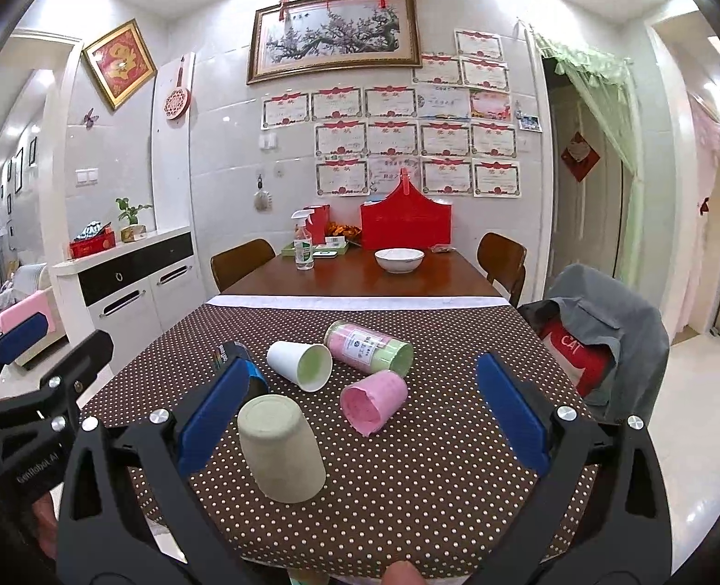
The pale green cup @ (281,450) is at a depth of 8 inches.
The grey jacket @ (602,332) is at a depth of 20 inches.
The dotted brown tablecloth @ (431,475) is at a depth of 10 inches.
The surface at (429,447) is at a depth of 12 inches.
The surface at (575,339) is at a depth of 24 inches.
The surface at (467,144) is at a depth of 50 inches.
